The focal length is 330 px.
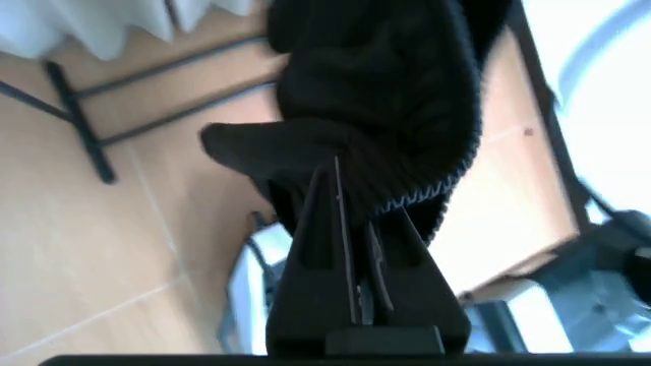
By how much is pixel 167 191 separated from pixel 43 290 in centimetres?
44.2

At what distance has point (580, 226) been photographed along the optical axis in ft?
4.944

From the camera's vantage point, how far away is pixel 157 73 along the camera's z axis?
105.6 cm

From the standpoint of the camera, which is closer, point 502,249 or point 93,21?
point 93,21

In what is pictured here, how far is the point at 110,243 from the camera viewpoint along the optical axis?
3.320 feet

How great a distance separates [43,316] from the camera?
3.184 ft

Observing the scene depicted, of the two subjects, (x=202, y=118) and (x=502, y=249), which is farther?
(x=502, y=249)

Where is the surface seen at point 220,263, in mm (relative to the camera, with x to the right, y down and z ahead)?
(-341, 269, 1113)

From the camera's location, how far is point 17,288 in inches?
37.29

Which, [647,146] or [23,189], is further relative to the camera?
[647,146]

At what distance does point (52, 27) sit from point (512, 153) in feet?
5.509

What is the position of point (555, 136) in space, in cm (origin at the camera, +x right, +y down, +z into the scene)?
(103.5, -20.9, 144.7)

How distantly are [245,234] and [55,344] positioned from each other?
0.630 m

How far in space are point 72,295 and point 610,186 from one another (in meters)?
1.971

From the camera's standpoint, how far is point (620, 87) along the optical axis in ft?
3.811

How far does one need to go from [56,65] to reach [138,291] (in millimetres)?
725

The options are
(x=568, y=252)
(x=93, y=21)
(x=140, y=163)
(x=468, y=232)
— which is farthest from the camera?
(x=468, y=232)

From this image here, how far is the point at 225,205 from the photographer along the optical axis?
1118 mm

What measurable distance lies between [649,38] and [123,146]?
169.9cm

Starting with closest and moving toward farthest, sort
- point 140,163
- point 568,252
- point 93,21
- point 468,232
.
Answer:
point 568,252 < point 93,21 < point 140,163 < point 468,232

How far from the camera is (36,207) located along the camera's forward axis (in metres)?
0.956

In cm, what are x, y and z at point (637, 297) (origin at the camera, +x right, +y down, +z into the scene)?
(41.5, 14.9, 43.2)

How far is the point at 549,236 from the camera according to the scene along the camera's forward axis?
4.810 ft
